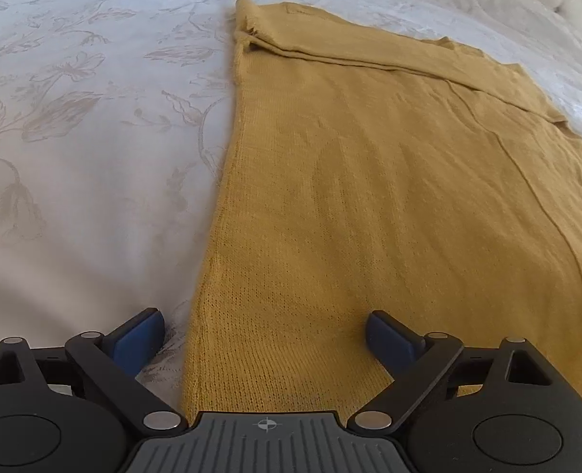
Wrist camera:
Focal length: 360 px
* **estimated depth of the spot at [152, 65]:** 0.247 meters
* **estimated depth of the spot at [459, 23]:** 0.562 meters
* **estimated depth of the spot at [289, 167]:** 0.178 meters
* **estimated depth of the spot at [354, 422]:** 0.061 meters
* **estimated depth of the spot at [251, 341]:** 0.122 meters
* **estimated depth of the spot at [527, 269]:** 0.156 meters
